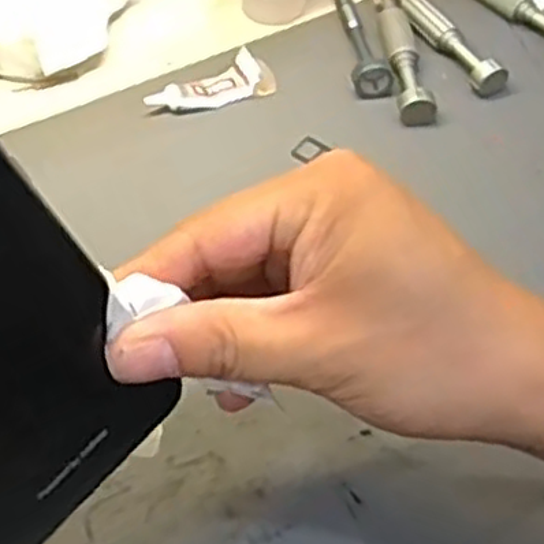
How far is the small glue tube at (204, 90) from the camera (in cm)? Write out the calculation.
Edges: (154, 111), (258, 59)
Physical size: about 5.6 cm
Size in pixels = sqrt((258 - 154)^2 + (111 - 59)^2) = 116 px
Focal length: about 870 px
Depth = focal length * physical size / size in pixels = 870 * 5.6 / 116 = 42.0 cm
